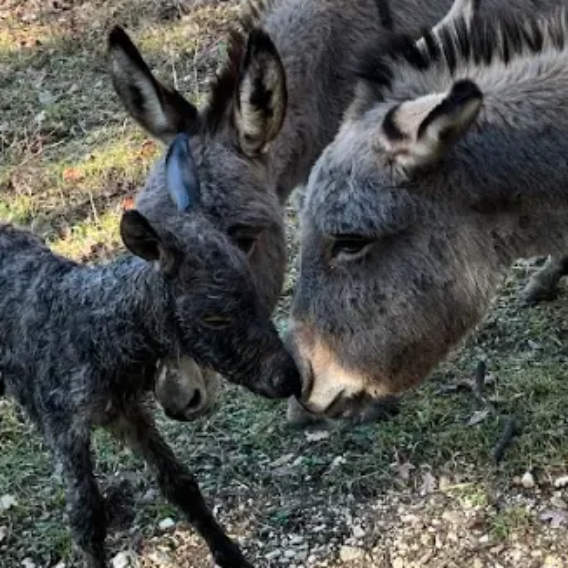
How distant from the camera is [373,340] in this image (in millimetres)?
3124

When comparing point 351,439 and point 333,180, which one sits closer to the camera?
point 333,180

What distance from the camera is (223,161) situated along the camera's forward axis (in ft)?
12.5

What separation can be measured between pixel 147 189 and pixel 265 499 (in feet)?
4.53

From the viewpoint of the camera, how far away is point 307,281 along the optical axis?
317 cm

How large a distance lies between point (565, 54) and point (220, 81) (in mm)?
1340

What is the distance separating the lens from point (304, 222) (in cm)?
318

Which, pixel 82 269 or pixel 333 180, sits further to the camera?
pixel 82 269

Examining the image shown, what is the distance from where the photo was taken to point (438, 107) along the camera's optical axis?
107 inches

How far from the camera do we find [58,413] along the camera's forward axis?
11.3 ft

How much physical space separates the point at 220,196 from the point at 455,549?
1575 mm

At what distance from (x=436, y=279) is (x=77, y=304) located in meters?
1.23

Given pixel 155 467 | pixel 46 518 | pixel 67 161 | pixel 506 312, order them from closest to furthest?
pixel 155 467, pixel 46 518, pixel 506 312, pixel 67 161

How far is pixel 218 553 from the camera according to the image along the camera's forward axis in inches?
143

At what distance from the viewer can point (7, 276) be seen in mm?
3759

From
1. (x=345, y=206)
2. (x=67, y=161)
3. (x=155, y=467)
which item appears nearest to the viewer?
(x=345, y=206)

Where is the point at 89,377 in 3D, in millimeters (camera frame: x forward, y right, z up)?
(3379, -627, -302)

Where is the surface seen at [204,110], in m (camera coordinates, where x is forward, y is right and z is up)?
(3.92, -0.30, 0.66)

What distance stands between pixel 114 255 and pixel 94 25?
13.8 ft

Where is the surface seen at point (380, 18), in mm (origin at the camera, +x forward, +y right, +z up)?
(4644, 447, 1230)

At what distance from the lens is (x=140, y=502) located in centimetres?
427

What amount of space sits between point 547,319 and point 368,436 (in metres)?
1.29
